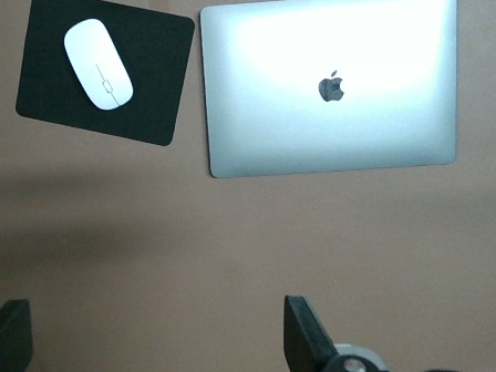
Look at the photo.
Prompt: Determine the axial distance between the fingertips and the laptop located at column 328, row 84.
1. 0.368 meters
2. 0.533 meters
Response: 1

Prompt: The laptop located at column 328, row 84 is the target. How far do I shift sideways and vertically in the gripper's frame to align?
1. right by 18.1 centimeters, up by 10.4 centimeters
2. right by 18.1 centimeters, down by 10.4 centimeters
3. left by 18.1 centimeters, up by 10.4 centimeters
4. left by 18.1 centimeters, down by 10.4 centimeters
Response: 1

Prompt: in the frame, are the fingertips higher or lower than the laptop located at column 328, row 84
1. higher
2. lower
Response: 2

